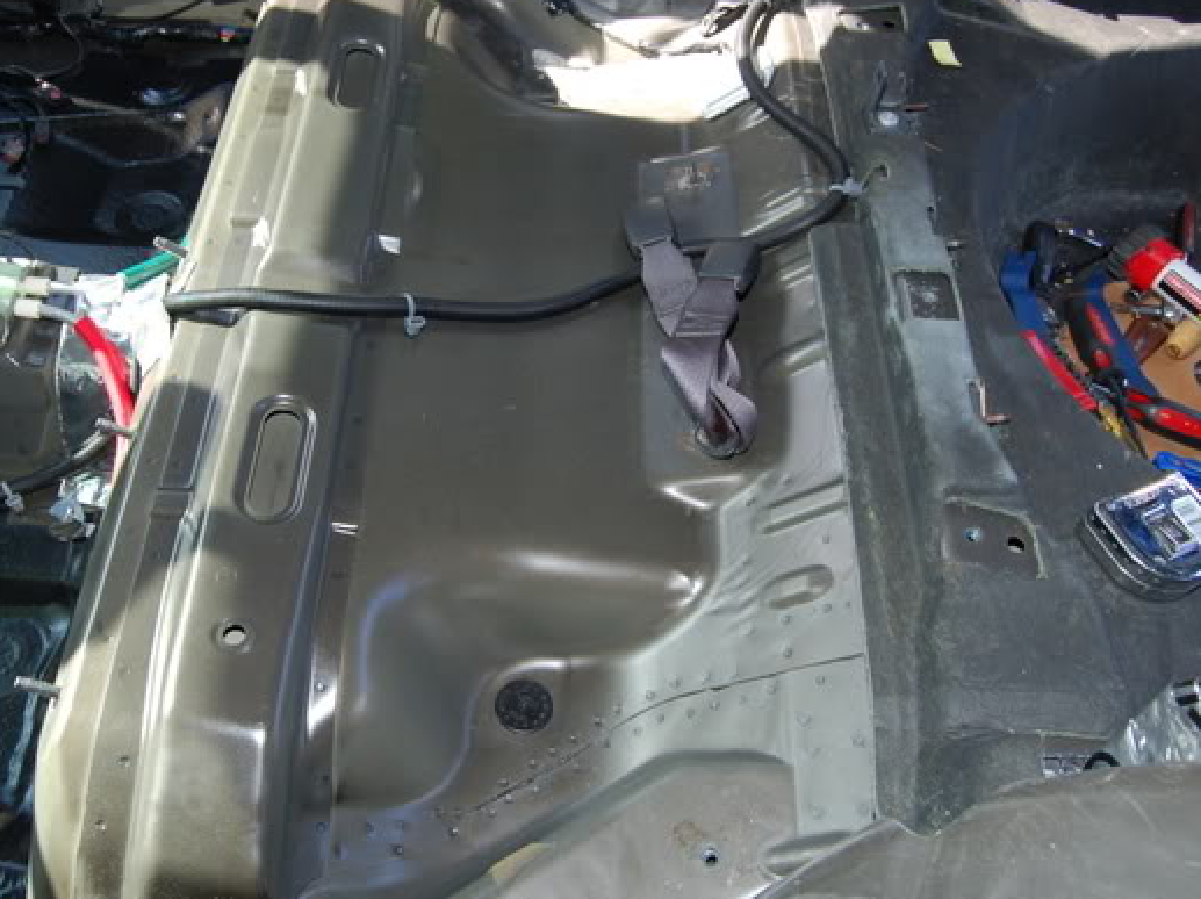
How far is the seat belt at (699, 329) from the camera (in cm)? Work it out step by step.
Endpoints: (660, 201), (730, 458)
True size ≈ 27.6 cm
Apparent size = sqrt((730 - 660)^2 + (458 - 201)^2) = 266 px
Focal length ≈ 1110 px
Distance from the camera = focal length * true size / apparent size = 1110 * 27.6 / 266 = 115.2 cm
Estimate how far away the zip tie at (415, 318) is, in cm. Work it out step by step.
Endpoints: (407, 292), (413, 338)
True size ≈ 4.8 cm
Apparent size = sqrt((413 - 407)^2 + (338 - 292)^2) = 46 px
Distance from the camera = focal length * true size / apparent size = 1110 * 4.8 / 46 = 115.8 cm
